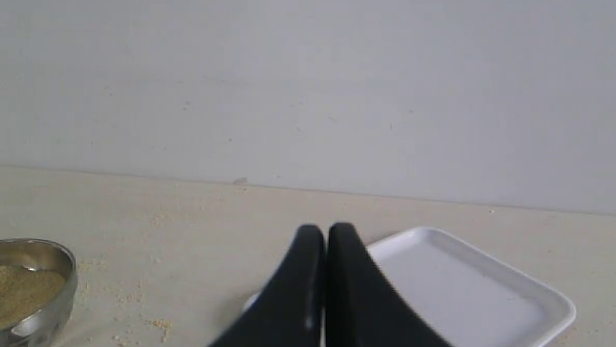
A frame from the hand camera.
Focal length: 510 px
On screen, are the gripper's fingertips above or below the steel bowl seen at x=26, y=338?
above
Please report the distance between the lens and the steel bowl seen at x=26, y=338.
36.7 cm
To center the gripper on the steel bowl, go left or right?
left
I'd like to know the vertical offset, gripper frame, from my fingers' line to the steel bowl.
down 19.9 cm
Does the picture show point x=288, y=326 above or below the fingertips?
below
